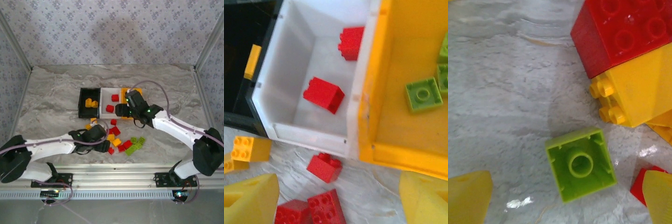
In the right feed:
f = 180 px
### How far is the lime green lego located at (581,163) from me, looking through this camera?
The image puts the lime green lego located at (581,163) at a depth of 10.7 cm.

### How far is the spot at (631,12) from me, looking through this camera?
The image puts the spot at (631,12) at a depth of 8.1 cm.

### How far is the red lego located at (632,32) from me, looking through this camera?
The image puts the red lego located at (632,32) at a depth of 8.1 cm.

